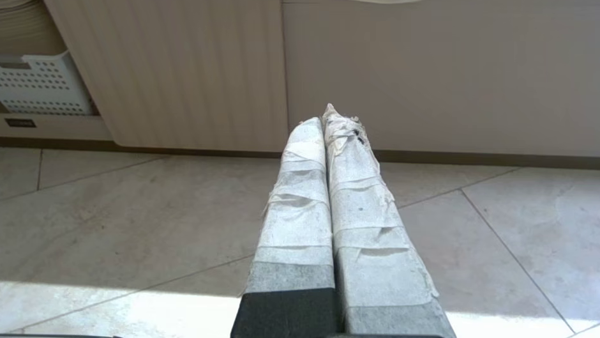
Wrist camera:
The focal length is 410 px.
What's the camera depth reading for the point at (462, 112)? 0.797 m
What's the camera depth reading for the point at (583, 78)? 0.715 m
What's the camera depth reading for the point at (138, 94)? 0.805 m
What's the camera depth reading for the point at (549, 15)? 0.631 m
